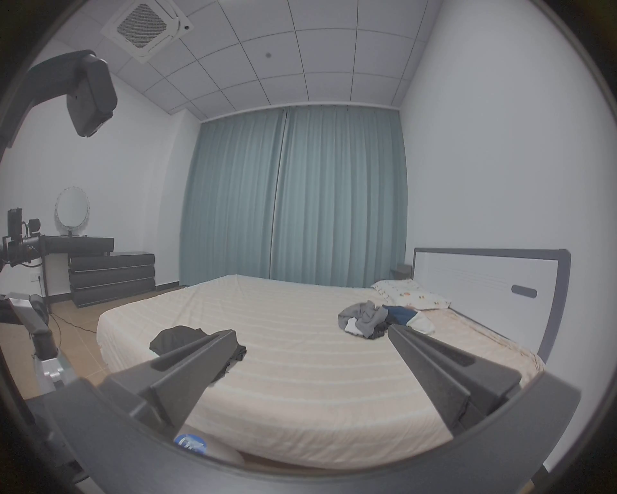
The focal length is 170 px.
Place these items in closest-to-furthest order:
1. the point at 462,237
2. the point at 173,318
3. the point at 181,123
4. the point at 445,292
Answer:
the point at 173,318
the point at 462,237
the point at 445,292
the point at 181,123

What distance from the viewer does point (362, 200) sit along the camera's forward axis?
1.965m

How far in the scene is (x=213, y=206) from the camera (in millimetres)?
2248

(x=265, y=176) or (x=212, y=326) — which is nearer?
(x=212, y=326)

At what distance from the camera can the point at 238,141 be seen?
2.198 m

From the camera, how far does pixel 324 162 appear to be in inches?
79.70

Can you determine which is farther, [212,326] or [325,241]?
[325,241]

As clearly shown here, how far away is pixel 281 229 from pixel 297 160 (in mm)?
953

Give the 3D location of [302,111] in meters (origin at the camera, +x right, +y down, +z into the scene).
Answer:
(-0.087, -2.009, 2.065)

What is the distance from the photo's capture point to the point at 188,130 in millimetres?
2069

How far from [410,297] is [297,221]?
1.504 meters

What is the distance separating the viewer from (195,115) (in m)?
2.083

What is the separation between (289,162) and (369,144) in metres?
1.096

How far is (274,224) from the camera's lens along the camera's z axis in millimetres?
2120

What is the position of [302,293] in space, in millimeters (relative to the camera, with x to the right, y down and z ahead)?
(-44, 392, 1401)

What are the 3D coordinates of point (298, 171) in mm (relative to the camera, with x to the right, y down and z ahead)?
(-127, -993, 2073)

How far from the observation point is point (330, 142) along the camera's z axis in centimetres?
201.3

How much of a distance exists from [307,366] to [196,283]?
8.202ft

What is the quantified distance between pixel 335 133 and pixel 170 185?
254.8cm

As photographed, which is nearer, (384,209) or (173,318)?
(173,318)

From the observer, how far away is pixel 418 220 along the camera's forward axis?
159.6 cm

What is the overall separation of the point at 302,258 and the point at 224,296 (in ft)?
3.754

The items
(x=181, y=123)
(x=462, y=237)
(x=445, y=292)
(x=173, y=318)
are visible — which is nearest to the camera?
(x=173, y=318)
